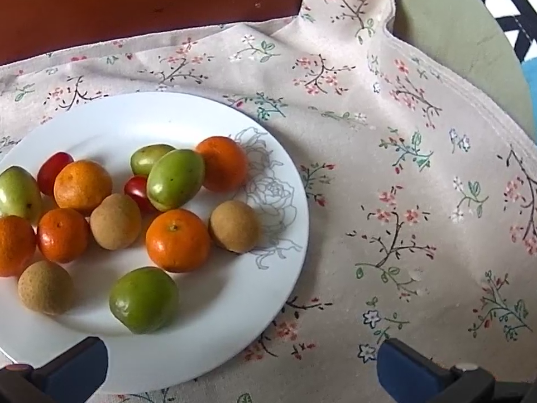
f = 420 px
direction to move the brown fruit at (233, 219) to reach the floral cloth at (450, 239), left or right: right
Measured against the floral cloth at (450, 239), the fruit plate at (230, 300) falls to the left in the image.
